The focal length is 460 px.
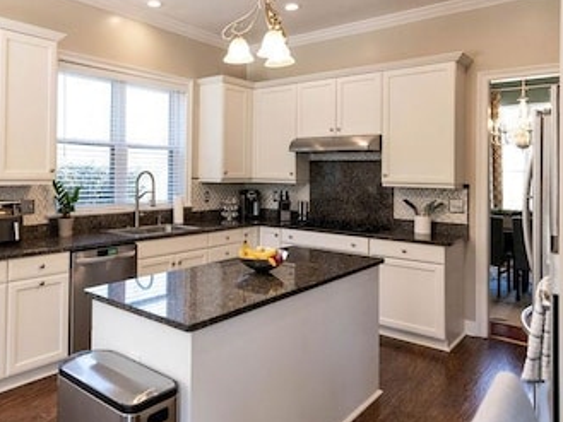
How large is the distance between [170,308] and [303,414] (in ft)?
3.35

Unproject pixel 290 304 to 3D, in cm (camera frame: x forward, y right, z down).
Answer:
(231, 1, 44)

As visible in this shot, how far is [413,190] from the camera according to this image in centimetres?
471

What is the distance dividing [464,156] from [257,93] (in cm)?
217

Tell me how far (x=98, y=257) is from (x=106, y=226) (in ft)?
2.64

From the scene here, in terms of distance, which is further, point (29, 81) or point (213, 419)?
point (29, 81)

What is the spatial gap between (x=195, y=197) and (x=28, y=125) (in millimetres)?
2251

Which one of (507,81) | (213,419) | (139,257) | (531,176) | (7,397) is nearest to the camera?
(213,419)

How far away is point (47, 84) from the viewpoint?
9.85 ft

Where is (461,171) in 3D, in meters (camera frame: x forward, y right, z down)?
(4.33, 1.48, -0.37)

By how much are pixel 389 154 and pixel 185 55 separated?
2.31m

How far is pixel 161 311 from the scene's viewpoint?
5.91 feet

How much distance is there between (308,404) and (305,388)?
9cm

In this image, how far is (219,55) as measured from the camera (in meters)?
5.25

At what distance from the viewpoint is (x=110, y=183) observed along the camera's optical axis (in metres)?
4.13

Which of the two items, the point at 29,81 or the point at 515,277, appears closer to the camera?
the point at 29,81

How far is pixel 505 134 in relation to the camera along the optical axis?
681 centimetres

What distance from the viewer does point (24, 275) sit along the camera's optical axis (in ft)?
9.11

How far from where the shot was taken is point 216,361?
1.87m

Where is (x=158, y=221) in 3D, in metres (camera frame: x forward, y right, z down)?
(4.52, -1.27, 0.10)

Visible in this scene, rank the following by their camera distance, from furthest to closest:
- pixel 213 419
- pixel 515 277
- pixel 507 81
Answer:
pixel 515 277 > pixel 507 81 > pixel 213 419

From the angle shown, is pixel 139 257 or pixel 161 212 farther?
pixel 161 212

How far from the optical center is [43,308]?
291 cm
